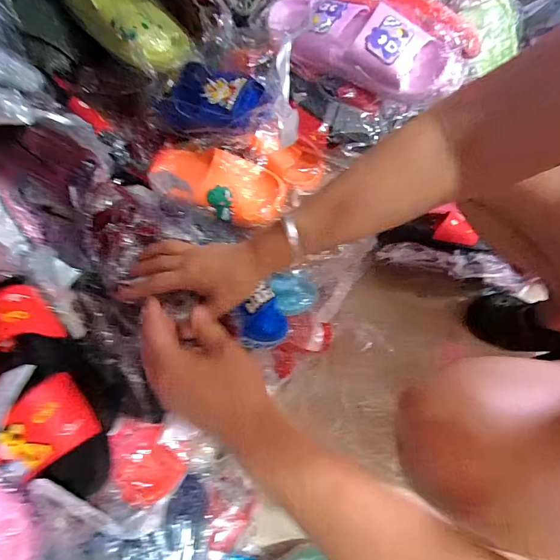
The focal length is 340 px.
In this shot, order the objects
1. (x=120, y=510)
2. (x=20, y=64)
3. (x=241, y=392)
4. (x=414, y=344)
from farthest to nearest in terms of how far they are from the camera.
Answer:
(x=414, y=344)
(x=20, y=64)
(x=120, y=510)
(x=241, y=392)

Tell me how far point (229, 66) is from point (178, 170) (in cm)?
17.1

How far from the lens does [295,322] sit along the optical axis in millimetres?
576

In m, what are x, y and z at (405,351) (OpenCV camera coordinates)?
(0.237, 0.135, 0.653)

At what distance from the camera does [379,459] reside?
1.903 ft

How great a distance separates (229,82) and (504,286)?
59.5cm

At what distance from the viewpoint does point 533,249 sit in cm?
45.7

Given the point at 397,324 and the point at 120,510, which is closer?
the point at 120,510

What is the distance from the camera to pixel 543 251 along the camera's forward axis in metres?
0.448

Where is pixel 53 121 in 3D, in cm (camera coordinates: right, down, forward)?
(-30.1, -21.0, 45.3)

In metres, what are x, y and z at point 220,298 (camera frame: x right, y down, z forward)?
(-0.062, 0.019, 0.363)

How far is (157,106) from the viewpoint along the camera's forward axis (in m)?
0.484

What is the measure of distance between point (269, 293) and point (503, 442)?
0.983ft

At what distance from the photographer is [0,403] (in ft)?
1.091

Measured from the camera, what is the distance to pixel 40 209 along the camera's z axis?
476 millimetres

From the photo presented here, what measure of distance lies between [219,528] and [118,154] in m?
0.564

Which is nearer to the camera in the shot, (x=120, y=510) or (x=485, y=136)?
(x=485, y=136)

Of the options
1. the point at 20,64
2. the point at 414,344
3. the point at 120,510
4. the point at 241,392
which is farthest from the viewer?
the point at 414,344

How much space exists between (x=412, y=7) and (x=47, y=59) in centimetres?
56.0

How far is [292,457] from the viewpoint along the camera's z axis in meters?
0.224

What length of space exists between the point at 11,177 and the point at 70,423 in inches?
13.74

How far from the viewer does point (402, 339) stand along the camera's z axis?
2.183 feet

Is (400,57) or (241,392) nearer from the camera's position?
(241,392)
